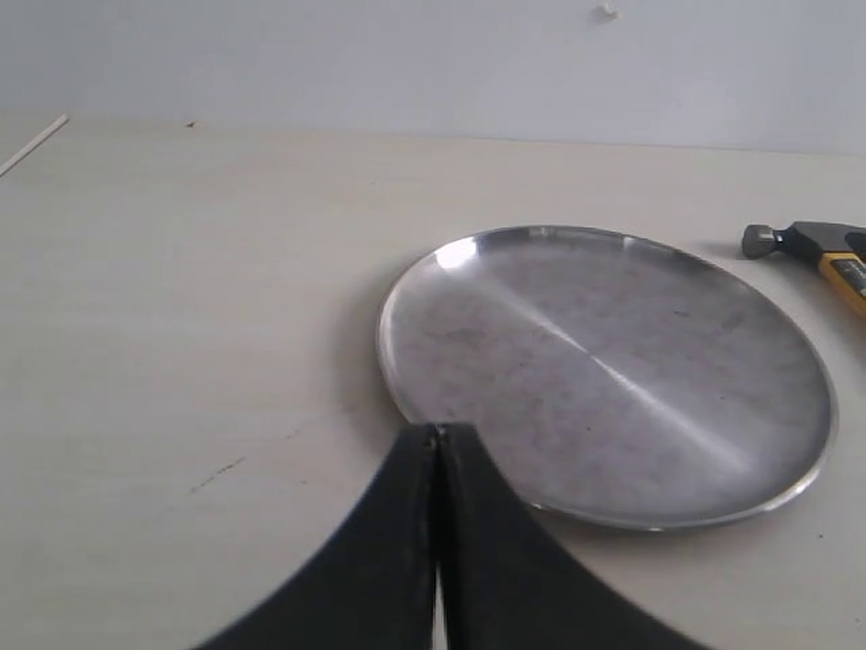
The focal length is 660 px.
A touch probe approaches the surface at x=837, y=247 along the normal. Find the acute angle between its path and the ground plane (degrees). 87°.
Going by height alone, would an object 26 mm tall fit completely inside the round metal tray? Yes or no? No.
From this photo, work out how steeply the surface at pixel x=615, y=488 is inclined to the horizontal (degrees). 1°.
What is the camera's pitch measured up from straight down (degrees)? 52°.
